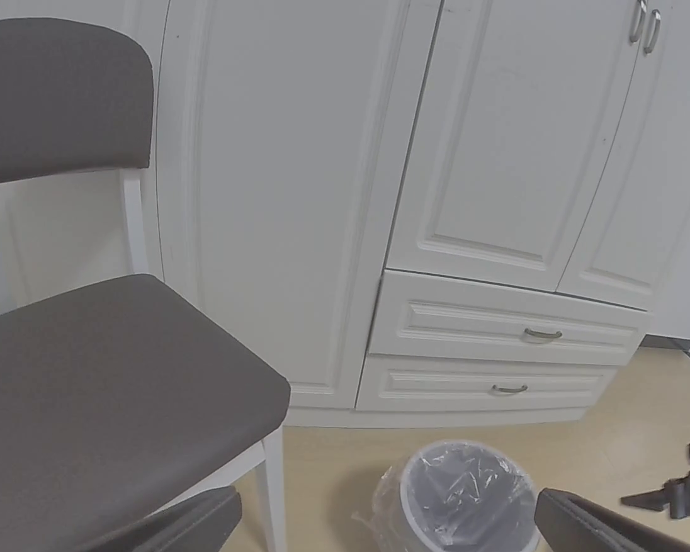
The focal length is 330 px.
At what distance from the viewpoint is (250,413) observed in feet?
0.842

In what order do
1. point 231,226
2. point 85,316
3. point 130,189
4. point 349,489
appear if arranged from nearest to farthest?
point 85,316 < point 130,189 < point 231,226 < point 349,489

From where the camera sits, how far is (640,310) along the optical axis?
67.2 cm

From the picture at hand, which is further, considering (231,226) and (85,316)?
(231,226)

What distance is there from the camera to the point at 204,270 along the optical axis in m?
0.575

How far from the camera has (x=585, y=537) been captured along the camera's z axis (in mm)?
45

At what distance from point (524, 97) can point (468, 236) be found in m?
0.267

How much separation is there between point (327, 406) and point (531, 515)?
495mm

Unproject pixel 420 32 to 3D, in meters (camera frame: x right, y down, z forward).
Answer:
(0.103, -0.376, 0.439)

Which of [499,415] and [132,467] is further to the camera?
[499,415]

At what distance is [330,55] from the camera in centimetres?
45.1

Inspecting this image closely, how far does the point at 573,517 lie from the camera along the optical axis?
0.172ft

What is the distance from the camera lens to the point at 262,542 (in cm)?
47.9

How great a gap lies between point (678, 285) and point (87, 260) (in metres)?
2.469

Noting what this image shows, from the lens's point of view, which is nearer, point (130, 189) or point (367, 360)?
point (130, 189)

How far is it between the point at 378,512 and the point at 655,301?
0.903 metres

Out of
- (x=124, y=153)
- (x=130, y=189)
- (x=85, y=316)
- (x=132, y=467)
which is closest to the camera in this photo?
(x=132, y=467)

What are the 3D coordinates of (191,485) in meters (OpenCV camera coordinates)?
(-0.121, 0.151, 0.203)

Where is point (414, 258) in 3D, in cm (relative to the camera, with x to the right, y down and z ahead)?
(12.6, -3.4, 59.1)

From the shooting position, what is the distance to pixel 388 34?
0.440 meters

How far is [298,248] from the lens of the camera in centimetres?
57.0

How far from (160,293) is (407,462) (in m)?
0.439

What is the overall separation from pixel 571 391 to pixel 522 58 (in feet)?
2.835
